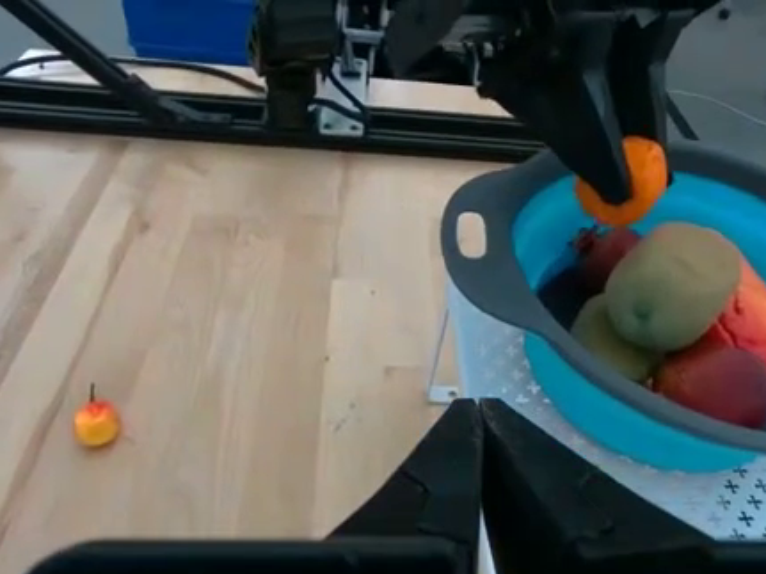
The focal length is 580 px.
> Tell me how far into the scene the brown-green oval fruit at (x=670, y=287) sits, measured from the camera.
About 22.8 centimetres
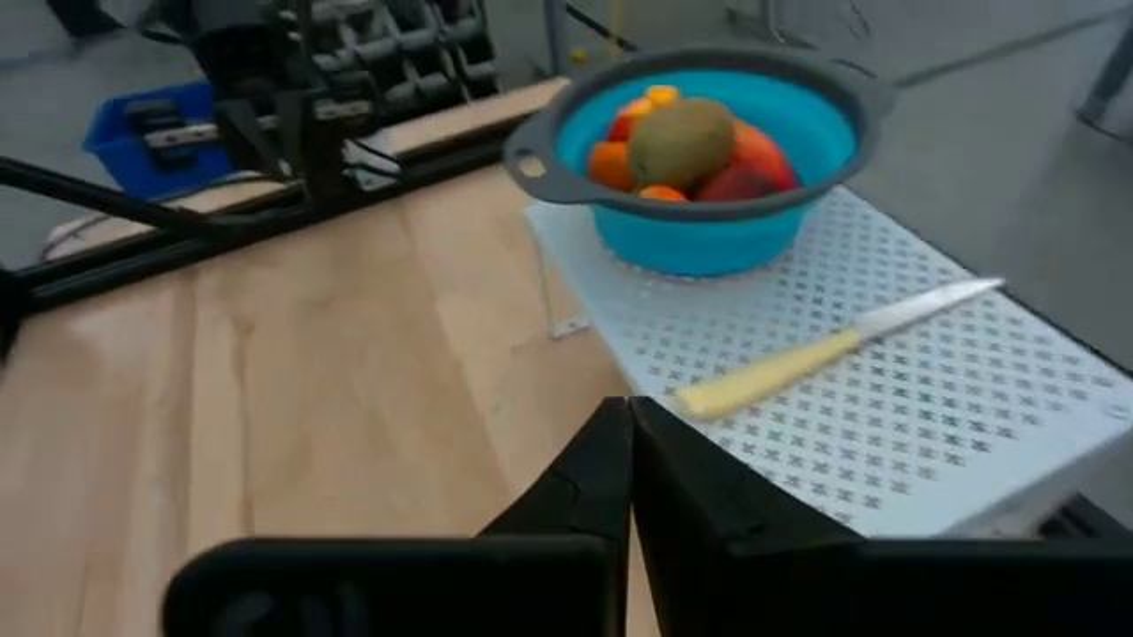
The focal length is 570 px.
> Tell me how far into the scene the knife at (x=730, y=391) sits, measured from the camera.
About 29.2 centimetres
